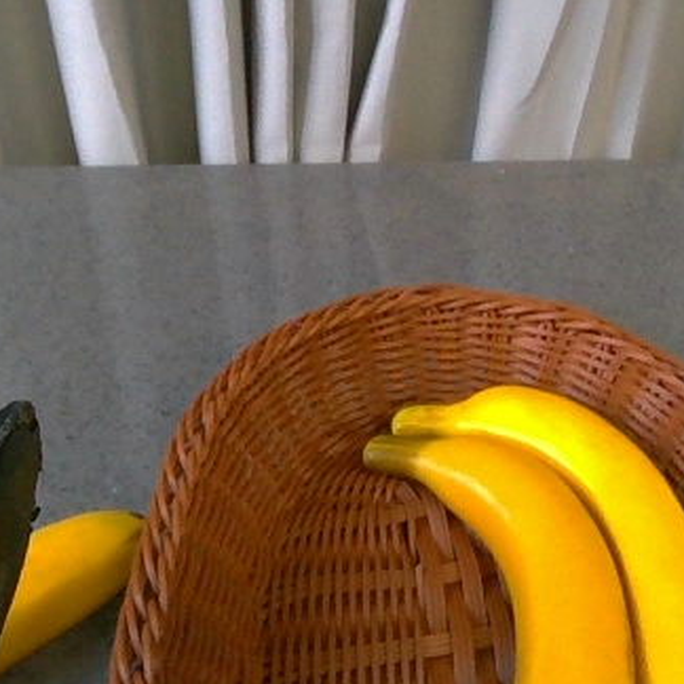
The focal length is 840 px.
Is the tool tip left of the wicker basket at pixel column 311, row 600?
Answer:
no
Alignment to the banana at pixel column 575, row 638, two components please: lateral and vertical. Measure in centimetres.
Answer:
7 cm right and 18 cm down to line up with the banana at pixel column 575, row 638.
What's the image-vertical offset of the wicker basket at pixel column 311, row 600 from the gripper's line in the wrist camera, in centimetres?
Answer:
Target offset 22 cm down.
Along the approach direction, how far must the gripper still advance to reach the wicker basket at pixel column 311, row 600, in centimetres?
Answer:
14 cm more.
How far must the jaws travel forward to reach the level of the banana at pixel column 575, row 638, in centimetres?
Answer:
Approximately 9 cm.
